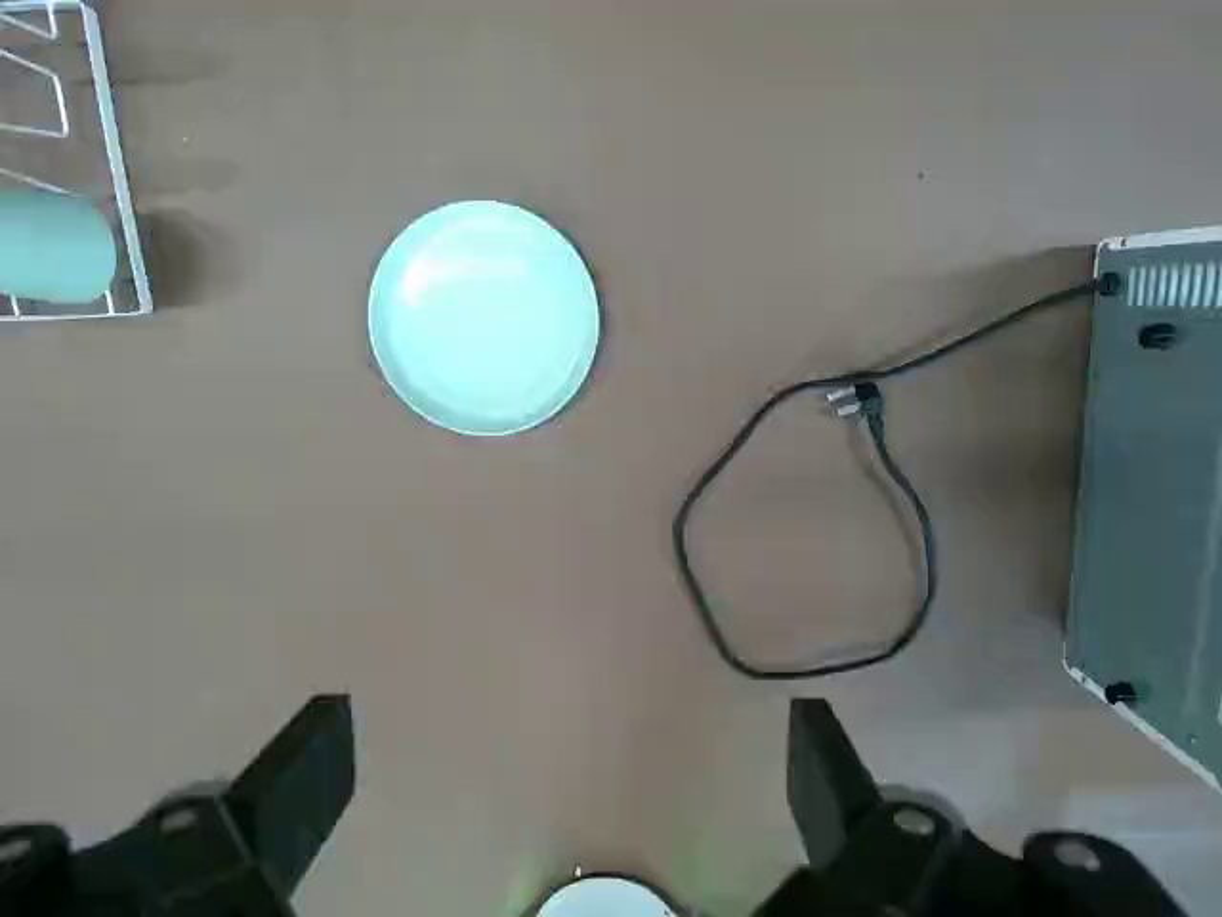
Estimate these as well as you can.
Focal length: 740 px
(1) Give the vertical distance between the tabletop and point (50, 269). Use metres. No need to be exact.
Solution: 0.14
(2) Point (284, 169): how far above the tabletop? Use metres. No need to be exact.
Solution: 0.00
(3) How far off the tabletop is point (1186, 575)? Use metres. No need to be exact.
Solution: 0.15
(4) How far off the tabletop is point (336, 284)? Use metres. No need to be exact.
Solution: 0.00
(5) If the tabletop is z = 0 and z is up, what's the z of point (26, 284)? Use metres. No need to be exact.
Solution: 0.14
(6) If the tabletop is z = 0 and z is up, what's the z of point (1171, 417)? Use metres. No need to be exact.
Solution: 0.12
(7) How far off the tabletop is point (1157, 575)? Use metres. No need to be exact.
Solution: 0.12
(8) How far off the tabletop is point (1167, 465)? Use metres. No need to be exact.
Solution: 0.12
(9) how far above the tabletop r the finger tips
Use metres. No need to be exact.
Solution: 0.48
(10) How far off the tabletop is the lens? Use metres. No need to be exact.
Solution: 0.62
